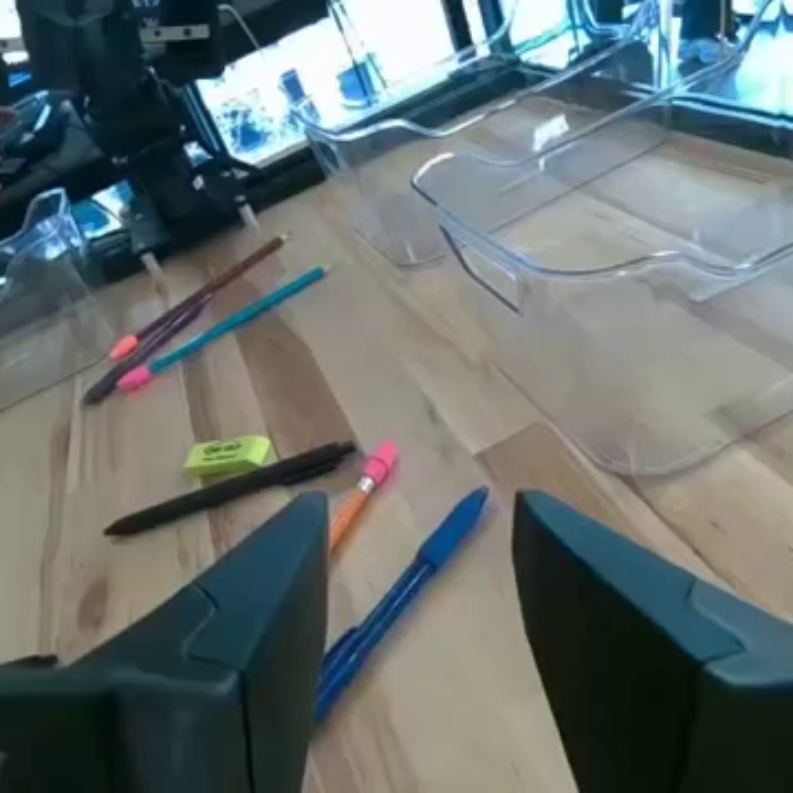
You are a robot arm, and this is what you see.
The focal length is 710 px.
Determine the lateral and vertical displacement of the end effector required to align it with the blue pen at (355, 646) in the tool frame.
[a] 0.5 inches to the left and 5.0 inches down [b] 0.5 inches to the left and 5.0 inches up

a

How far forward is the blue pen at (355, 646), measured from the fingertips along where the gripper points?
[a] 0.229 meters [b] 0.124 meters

b

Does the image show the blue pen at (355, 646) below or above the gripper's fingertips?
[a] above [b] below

b

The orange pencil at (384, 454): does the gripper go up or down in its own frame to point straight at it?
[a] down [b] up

a

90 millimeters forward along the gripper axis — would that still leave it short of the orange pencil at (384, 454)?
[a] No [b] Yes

b

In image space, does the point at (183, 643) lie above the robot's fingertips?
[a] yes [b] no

b

